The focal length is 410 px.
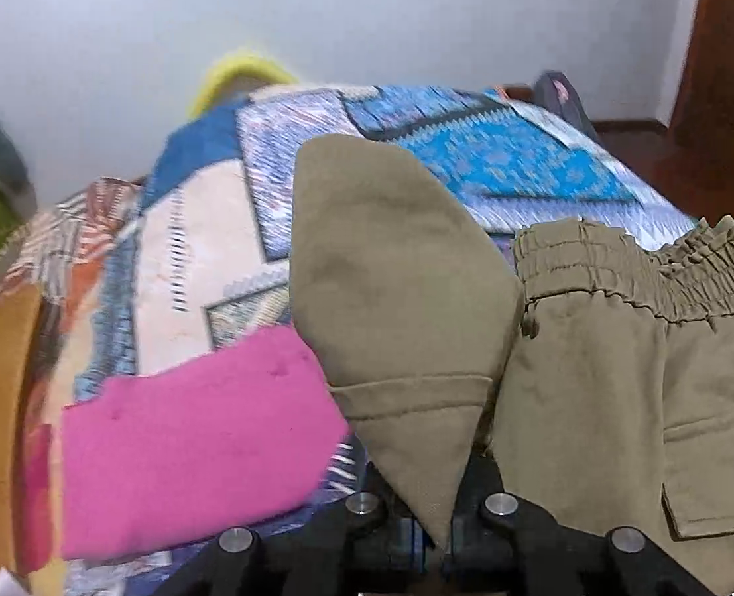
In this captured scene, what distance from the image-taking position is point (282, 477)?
24.2 cm

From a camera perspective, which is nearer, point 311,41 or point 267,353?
point 267,353

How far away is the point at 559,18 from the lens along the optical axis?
4.178ft

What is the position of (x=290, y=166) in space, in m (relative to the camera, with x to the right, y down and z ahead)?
(-0.102, -0.168, 0.503)

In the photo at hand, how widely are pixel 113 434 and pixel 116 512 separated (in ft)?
0.236

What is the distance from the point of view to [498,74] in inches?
56.30

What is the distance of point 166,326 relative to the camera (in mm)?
394

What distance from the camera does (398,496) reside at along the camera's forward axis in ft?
0.270

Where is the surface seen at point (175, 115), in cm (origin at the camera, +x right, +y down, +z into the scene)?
(-67.7, -62.2, 119.3)

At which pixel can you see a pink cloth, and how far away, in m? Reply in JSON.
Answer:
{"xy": [189, 437], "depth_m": 0.272}

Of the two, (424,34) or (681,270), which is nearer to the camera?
(681,270)

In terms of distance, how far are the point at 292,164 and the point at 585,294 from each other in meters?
0.431

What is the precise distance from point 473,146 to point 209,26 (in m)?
1.090

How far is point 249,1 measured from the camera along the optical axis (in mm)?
1013

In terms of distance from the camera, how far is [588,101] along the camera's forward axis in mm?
1606

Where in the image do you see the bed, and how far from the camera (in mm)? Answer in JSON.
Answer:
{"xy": [495, 173], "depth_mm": 407}

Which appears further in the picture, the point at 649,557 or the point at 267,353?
the point at 267,353

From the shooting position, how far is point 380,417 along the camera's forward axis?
8.9 cm

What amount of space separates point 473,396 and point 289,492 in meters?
0.188
